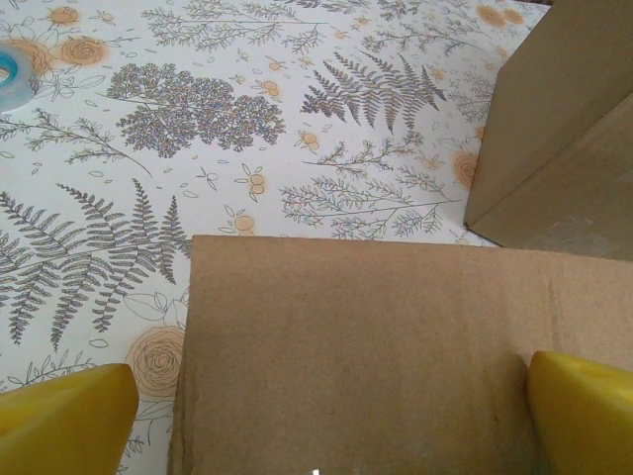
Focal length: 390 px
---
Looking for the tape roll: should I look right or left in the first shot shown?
Left.
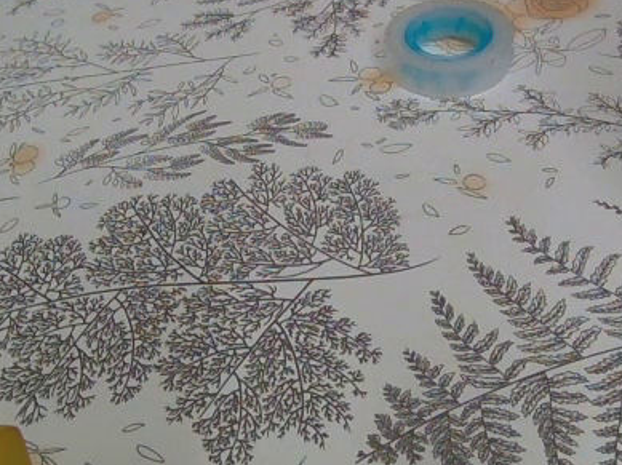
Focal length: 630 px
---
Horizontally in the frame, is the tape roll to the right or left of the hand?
Right.
